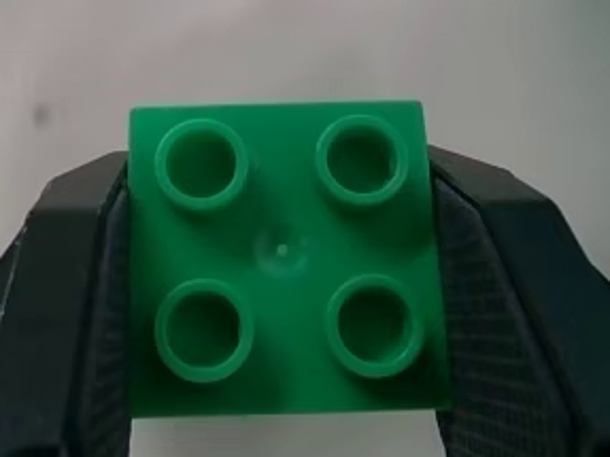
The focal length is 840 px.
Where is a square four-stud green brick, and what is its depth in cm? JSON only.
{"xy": [290, 260], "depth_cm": 8.5}
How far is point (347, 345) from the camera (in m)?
0.082
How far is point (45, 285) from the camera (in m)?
0.068
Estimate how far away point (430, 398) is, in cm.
8.1
